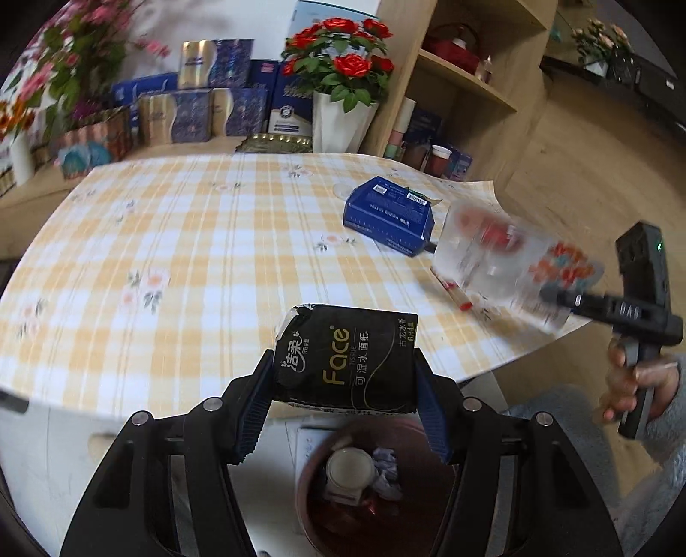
Side to side, the width of the black tissue pack seen at (347, 356) is about 2.4 in.
Between the yellow checked cloth seen at (172, 257) and the dark red bin seen at (317, 506), the one lying at greater depth is the dark red bin.
The range from the camera to the blue box seen at (388, 214) is 14.7 in.
